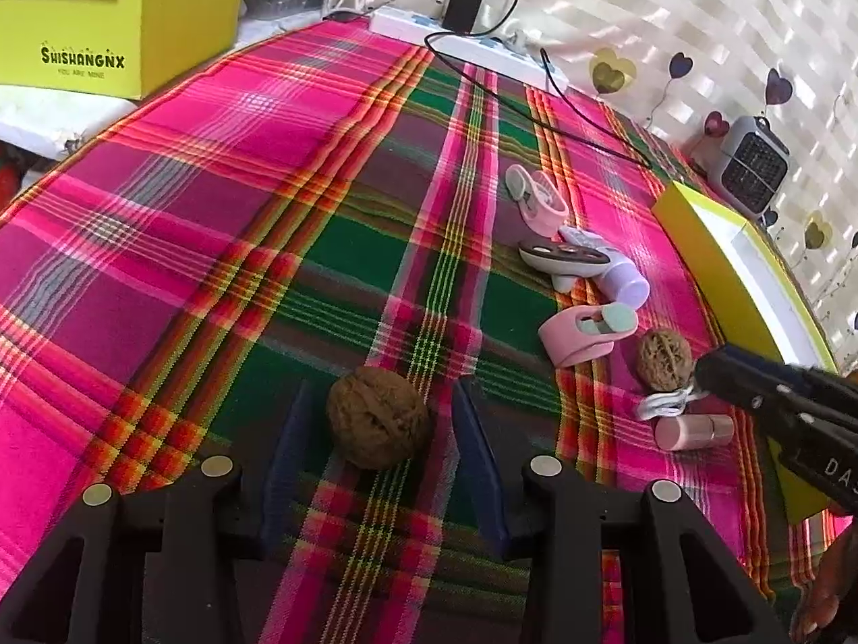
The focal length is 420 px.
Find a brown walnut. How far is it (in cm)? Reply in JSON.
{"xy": [378, 418], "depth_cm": 10.6}
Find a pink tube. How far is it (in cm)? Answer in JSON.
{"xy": [695, 431], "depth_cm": 13.5}
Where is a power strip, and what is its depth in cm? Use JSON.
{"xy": [463, 48], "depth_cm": 43.4}
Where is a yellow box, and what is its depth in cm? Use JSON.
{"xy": [98, 25], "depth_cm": 18.4}
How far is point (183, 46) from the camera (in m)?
0.243
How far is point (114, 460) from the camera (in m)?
0.096
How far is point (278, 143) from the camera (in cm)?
21.7
